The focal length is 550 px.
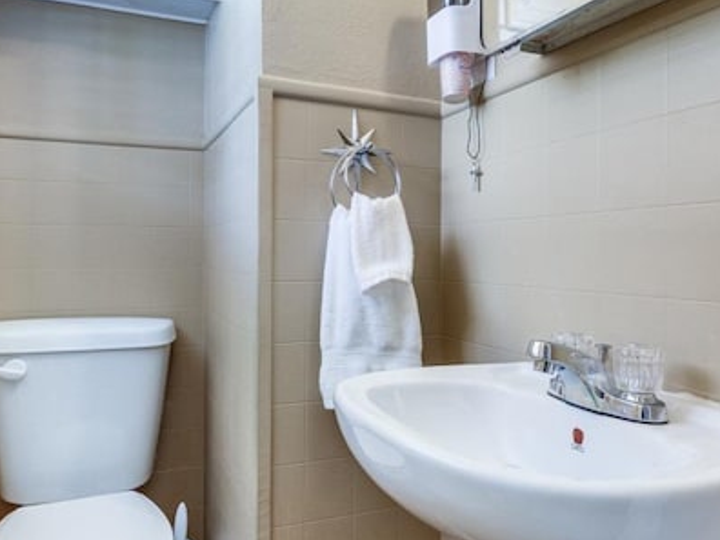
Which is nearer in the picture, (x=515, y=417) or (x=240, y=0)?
(x=515, y=417)

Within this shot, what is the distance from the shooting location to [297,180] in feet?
3.45

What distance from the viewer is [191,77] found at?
4.98 feet

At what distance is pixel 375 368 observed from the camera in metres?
1.02

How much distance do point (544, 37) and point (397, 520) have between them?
3.16 feet

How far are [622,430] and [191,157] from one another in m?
1.26

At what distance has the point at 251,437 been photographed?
3.50 ft

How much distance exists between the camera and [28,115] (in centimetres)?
136

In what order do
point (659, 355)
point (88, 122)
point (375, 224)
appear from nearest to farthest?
point (659, 355) → point (375, 224) → point (88, 122)

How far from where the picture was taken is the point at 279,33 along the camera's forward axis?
1.03 m

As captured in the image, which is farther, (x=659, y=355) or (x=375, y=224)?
(x=375, y=224)

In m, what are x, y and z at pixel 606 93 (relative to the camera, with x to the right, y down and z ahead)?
(0.37, -0.27, 0.86)

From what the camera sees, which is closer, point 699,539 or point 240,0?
point 699,539

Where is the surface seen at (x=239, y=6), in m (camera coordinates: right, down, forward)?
(-0.27, -0.58, 1.17)

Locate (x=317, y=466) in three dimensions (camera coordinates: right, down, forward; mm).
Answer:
(-88, 385, 1086)

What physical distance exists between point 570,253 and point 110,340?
3.34 feet

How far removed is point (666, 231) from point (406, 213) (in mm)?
515

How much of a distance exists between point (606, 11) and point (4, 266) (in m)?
1.43

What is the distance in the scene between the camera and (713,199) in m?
0.71

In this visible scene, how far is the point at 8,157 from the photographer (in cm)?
134

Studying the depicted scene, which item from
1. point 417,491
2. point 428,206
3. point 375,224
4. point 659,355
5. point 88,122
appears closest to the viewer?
point 417,491

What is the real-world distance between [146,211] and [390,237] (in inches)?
32.1

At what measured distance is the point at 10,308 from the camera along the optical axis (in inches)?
53.4
